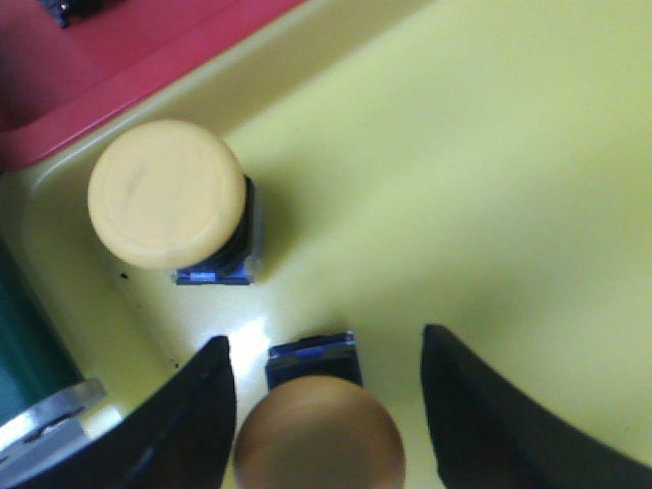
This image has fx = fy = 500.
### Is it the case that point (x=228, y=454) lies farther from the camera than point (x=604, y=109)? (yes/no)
No.

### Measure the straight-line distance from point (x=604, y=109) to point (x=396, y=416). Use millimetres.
153

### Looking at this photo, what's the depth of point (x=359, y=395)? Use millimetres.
109

